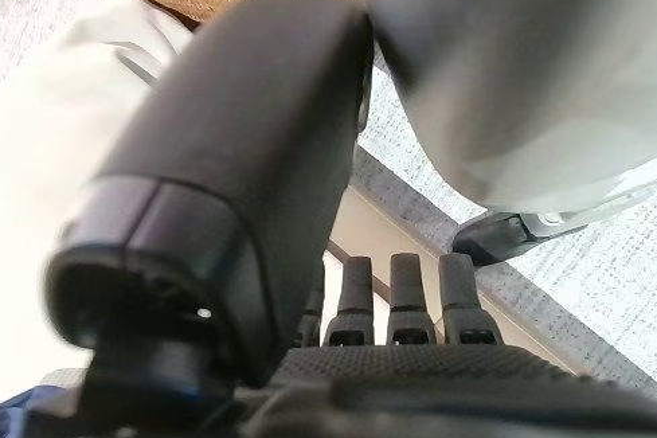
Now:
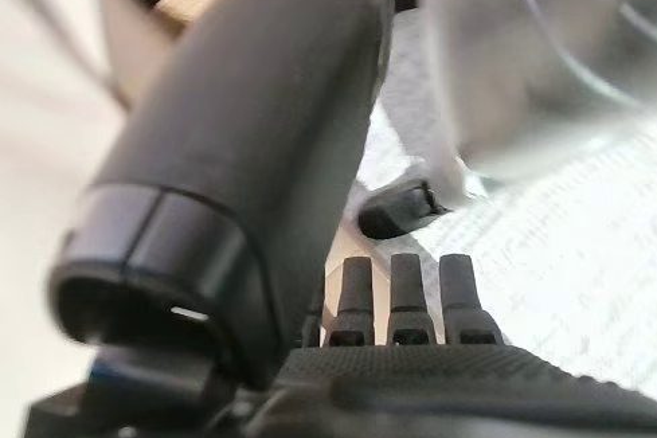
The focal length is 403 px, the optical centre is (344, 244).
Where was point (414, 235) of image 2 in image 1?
[512, 264]
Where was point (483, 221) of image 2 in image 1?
[579, 247]
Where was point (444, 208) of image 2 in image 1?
[535, 237]
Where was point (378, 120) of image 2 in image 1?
hidden
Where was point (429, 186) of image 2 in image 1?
[520, 215]
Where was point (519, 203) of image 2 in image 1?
[619, 220]
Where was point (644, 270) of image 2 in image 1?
out of view
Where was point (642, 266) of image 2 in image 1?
out of view
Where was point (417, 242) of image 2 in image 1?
[515, 270]
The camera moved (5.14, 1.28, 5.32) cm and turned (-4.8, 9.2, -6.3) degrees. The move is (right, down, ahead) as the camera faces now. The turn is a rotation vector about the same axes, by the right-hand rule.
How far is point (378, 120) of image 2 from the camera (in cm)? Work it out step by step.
Match in image 1: hidden, so can't triangulate
Estimated depth ≈ 67.4 cm
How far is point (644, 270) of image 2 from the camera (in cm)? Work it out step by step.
Match in image 1: out of view, so can't triangulate
Estimated depth ≈ 60.9 cm
